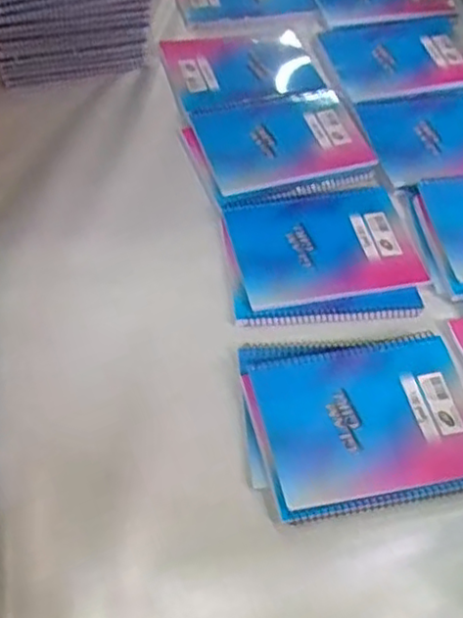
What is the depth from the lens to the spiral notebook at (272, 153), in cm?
81.8
